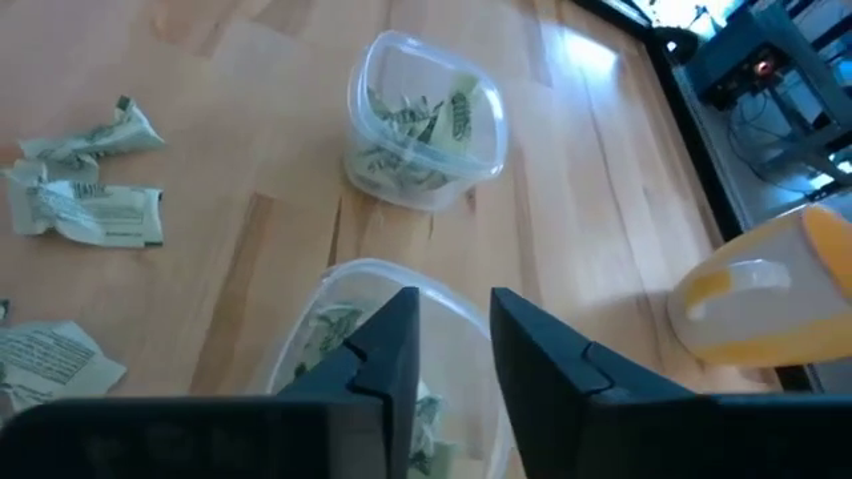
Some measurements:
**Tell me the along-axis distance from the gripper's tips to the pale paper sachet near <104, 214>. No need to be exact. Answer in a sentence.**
The gripper's remaining advance to be level with the pale paper sachet near <104, 214> is 7 cm.

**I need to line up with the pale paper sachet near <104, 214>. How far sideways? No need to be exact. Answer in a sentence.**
Taken left-right from the claw, the pale paper sachet near <104, 214> is located 14 cm left.

